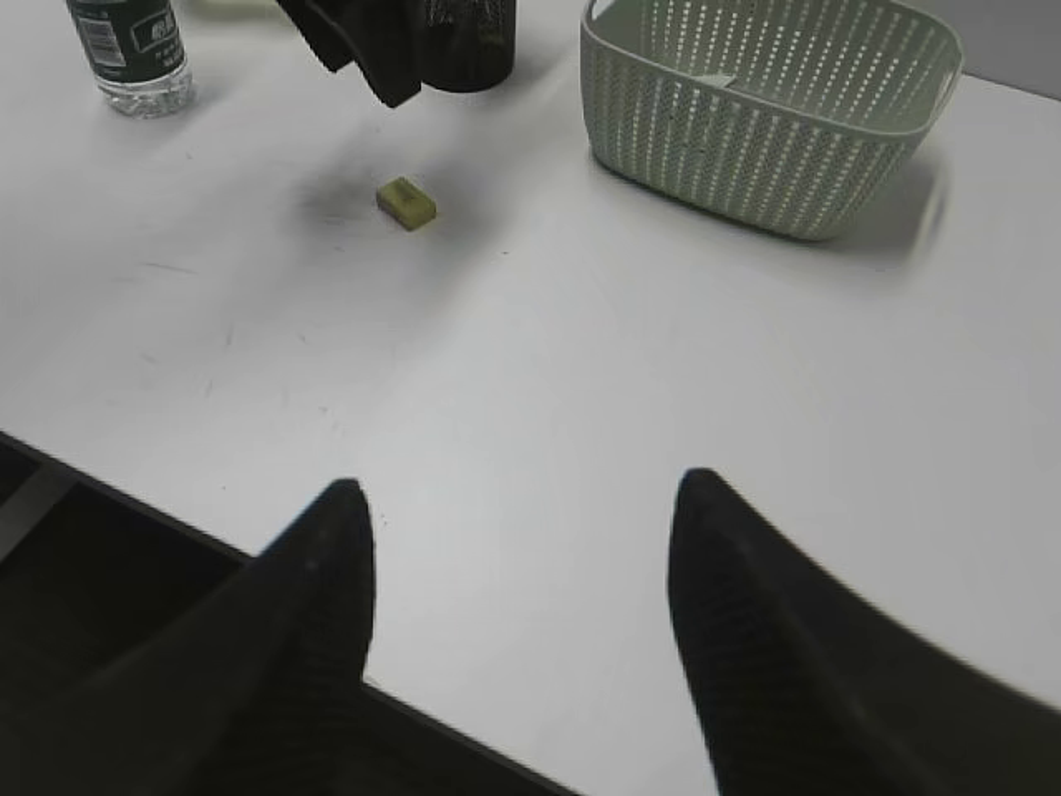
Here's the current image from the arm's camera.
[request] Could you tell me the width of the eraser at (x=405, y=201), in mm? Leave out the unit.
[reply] 25
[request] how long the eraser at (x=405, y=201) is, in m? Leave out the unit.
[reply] 0.036
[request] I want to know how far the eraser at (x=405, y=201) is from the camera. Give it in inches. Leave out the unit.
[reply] 19.0
